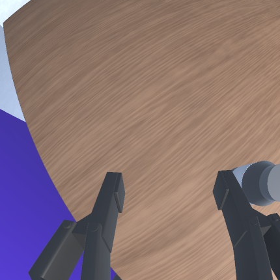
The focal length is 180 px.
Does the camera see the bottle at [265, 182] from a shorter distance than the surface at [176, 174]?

yes

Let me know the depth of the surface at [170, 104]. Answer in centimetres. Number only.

22.3

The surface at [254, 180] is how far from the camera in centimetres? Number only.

12.2

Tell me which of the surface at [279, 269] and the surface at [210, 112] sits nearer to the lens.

surface at [279, 269]

